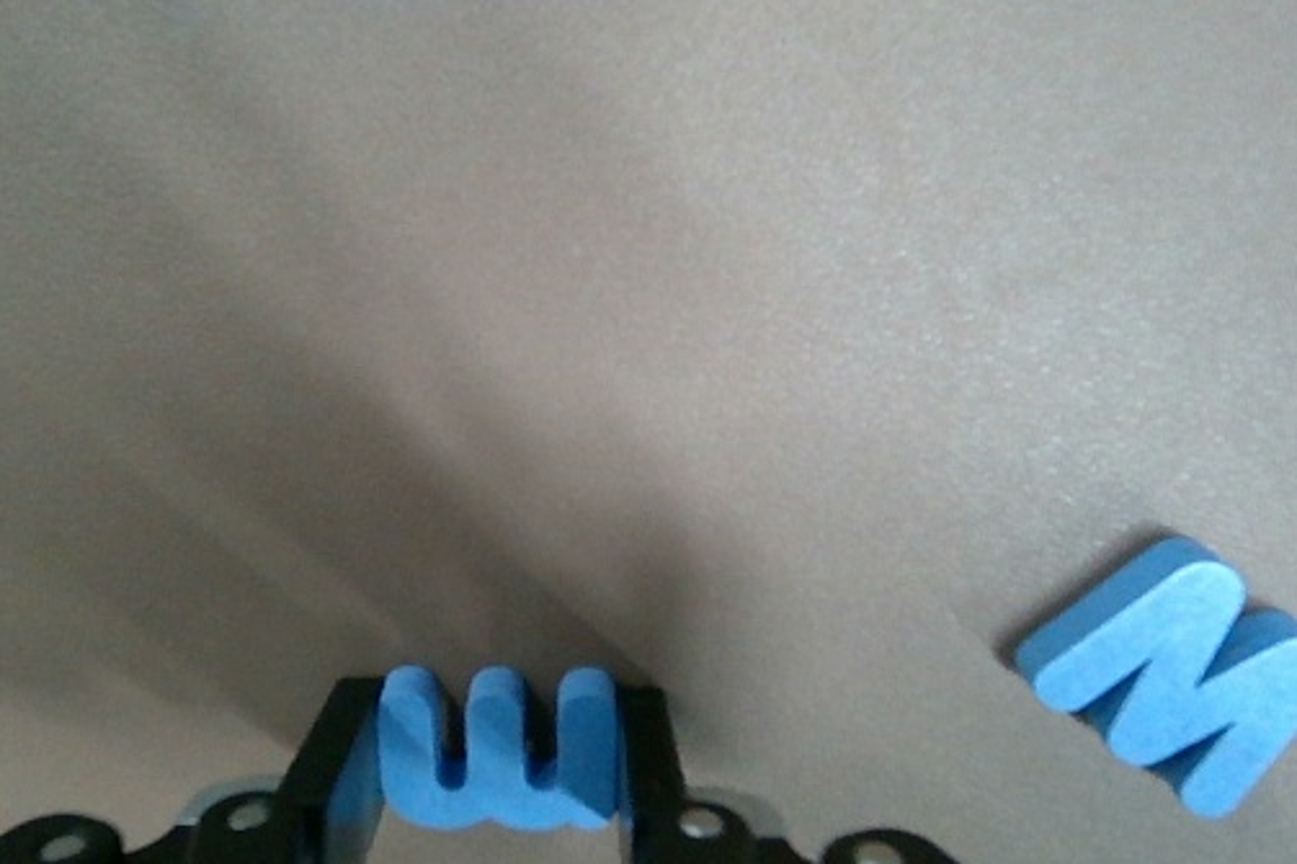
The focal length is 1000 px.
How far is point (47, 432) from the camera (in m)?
0.15
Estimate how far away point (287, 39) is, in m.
0.13
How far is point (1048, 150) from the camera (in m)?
0.13
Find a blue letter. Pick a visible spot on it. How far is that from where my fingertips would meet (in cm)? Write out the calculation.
Where the fingertips would meet: at (499, 770), depth ≈ 16.4 cm
Blue letter: at (1192, 689), depth ≈ 14.2 cm
Forward = object depth - fingertip depth = 14.2 - 16.4 = -2.2 cm
Right of the fingertips ≈ 10.1 cm
Down from the fingertips ≈ -2.0 cm
Total distance = √(forward² + right² + down²) = √((-2.2)² + 10.1² + (-2.0)²) = 10.5 cm
